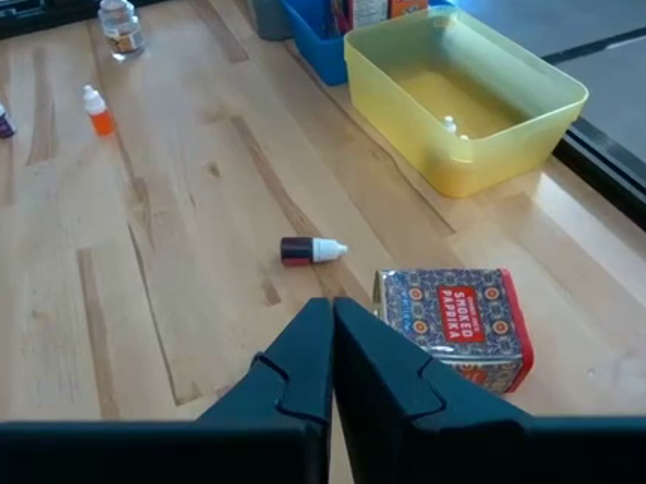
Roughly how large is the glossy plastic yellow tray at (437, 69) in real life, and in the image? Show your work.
True size ≈ 20.7 cm
Opposite edges: (345, 37), (545, 158)
Size in pixels = √((545 - 345)² + (158 - 37)²) = 234 px
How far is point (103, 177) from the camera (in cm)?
43.9
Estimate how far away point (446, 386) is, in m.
0.067
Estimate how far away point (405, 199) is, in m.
0.400
